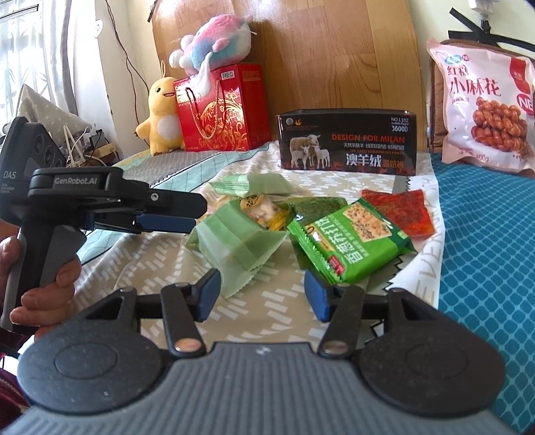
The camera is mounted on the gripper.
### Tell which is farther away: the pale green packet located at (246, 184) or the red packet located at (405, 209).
Between the pale green packet located at (246, 184) and the red packet located at (405, 209), the object deeper in the scene is the pale green packet.

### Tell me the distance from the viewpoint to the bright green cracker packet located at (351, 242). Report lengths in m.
Seen from the camera, the bright green cracker packet located at (351, 242) lies at a depth of 0.163 m.

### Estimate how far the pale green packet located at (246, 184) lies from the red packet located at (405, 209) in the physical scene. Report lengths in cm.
Taking depth into account, the red packet located at (405, 209) and the pale green packet located at (246, 184) are 15.7 cm apart.

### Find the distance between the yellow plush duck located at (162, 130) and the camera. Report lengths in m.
From the viewpoint of this photo, the yellow plush duck located at (162, 130) is 0.614 m away.

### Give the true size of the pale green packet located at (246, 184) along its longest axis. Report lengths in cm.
In the real world, the longest dimension of the pale green packet located at (246, 184) is about 8.9 cm.

